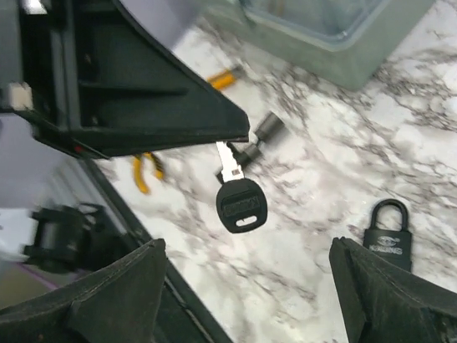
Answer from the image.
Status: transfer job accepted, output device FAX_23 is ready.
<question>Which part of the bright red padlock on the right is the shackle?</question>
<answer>The padlock is black rather than red, and its shackle is the curved loop at the top.</answer>
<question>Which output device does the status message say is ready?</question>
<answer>The output device that is ready is FAX_23.</answer>
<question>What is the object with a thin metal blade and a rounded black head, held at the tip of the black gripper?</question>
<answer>It is a key.</answer>
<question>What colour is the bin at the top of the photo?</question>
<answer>The bin is a greyish green.</answer>
<question>How far do I need to slide sideways to line up with the key seen at x=241, y=206?</question>
<answer>6mm left</answer>
